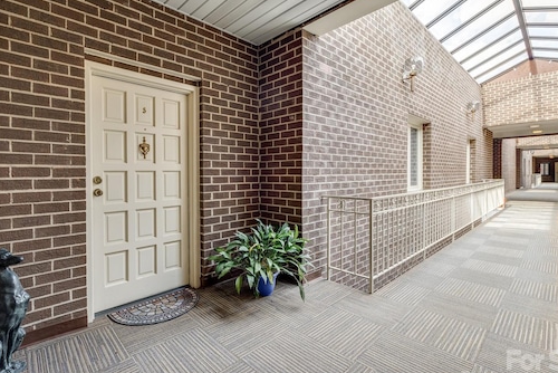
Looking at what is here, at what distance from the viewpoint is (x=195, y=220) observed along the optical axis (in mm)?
2633

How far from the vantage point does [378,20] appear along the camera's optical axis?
12.4 feet

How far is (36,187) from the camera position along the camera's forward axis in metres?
1.71

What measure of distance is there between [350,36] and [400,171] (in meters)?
2.23

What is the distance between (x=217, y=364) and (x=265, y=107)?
2.37 meters

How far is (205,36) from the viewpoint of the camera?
8.35 feet

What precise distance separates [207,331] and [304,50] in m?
2.60

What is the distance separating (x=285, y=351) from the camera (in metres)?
1.79

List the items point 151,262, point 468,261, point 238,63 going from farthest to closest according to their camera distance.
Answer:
1. point 468,261
2. point 238,63
3. point 151,262

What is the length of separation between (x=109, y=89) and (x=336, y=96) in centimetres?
227

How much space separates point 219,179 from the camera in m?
2.71

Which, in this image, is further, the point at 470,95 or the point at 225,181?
the point at 470,95

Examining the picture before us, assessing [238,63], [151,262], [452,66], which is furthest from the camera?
[452,66]

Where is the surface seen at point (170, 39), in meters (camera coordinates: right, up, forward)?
(-0.97, 1.29, 2.30)

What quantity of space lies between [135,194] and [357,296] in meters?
2.18

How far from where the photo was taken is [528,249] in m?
4.14

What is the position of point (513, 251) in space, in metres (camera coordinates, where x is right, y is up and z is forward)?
(3.25, -0.90, 4.03)

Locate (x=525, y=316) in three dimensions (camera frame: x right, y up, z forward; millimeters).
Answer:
(1902, -1005, 2276)

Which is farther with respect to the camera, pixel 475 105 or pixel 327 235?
pixel 475 105

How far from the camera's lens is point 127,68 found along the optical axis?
6.98 feet

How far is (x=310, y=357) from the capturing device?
173 cm

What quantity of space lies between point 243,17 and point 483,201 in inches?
248

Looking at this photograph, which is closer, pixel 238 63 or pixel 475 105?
pixel 238 63
